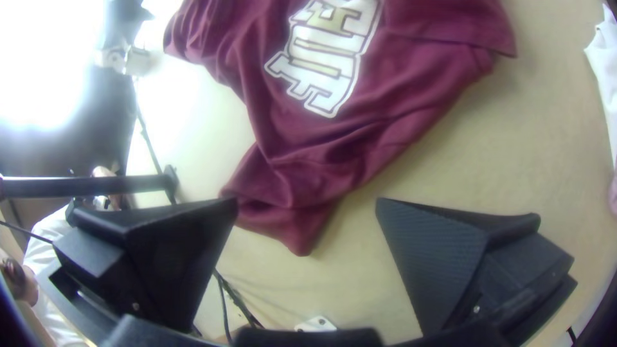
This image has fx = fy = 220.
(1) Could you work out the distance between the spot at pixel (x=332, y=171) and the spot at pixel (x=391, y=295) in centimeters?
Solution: 13.1 cm
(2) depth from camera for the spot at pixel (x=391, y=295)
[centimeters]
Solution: 15.9 cm
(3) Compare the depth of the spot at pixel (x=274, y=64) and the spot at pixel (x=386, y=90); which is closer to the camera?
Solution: The spot at pixel (x=386, y=90)
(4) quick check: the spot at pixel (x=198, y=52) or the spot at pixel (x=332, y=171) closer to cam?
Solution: The spot at pixel (x=332, y=171)
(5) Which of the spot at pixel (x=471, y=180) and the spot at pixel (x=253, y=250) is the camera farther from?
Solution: The spot at pixel (x=253, y=250)
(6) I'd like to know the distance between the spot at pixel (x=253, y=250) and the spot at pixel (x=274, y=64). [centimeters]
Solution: 20.4 cm
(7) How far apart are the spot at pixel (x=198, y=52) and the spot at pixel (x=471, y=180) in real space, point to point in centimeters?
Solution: 34.9 cm
